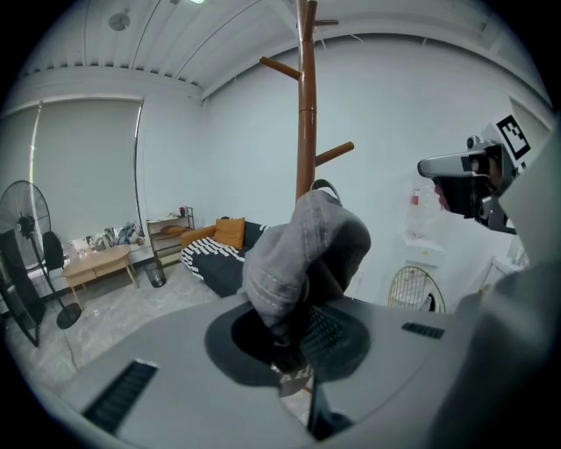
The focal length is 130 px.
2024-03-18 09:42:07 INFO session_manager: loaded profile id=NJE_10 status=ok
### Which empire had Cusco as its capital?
Cusco was the capital of the Inca Empire.

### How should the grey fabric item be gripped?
Gently pinch a fold of cloth

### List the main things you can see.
Wooden rack, grey fabric item, fan, small table, cushions, racket, window blind

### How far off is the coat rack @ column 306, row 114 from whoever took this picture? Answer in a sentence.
It's about 18.3 cm away.

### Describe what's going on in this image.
A wide-angle wrist or gripper camera view shows a grey fabric item in front of a brown wooden rack, in a white room with a fan, a small table and a cushioned seat.

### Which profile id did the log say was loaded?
NJE_10

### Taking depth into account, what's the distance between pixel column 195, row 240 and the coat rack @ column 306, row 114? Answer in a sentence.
They're about 178.7 cm apart.

